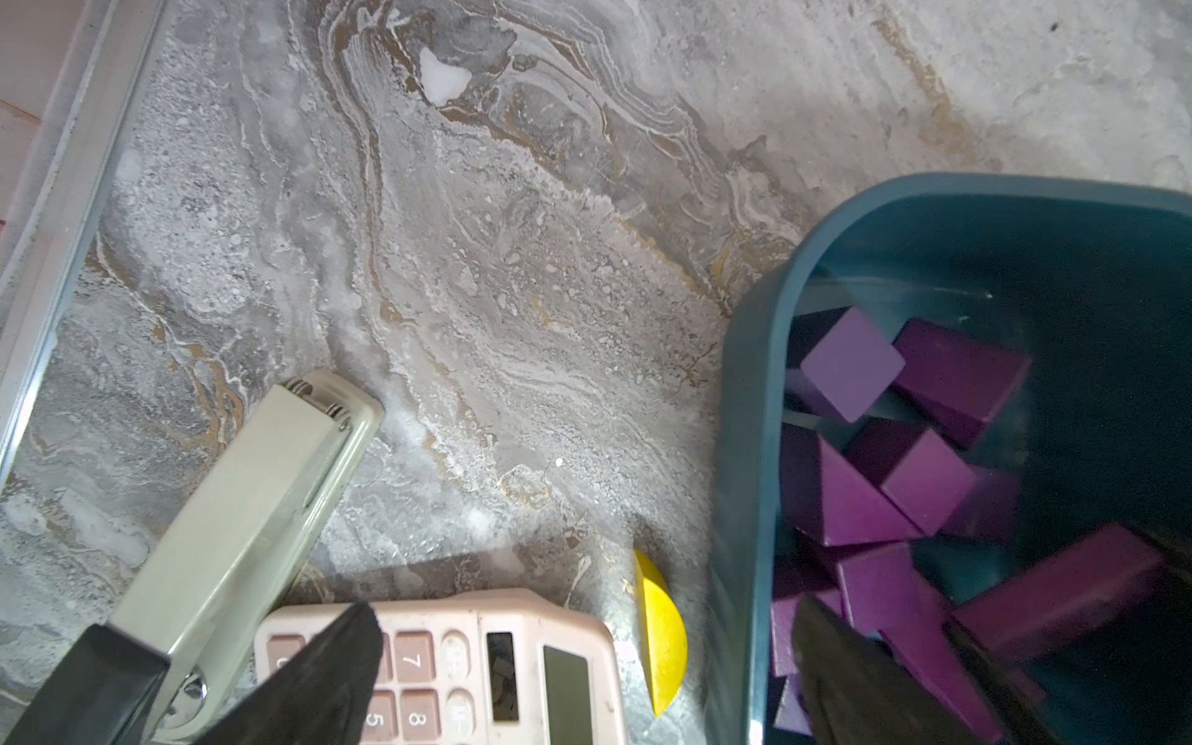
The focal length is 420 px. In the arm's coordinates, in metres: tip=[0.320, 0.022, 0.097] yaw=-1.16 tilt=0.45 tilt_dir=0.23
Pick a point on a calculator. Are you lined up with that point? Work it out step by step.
Calculator: pixel (451, 663)
Spot straight below the gripper: (569, 502)
Error right in the image ≈ -0.045 m
Error up in the image ≈ -0.048 m
Image right, in the arm's axes = (cos(yaw), sin(yaw)) = (cos(-1.16), sin(-1.16)) = (0.399, -0.917)
Image up, in the arm's axes = (-sin(yaw), cos(yaw)) = (0.917, 0.399)
Move = error right * image right + error up * image up = -0.045 * (0.399, -0.917) + (-0.048) * (0.917, 0.399) = (-0.062, 0.022) m
New position = tip + move = (0.320, 0.022) + (-0.062, 0.022) = (0.258, 0.044) m
Distance to move = sqrt((-0.062)^2 + 0.022^2) = 0.066 m
Lined up (within 0.02 m)? 0.066 >= 0.02, so no
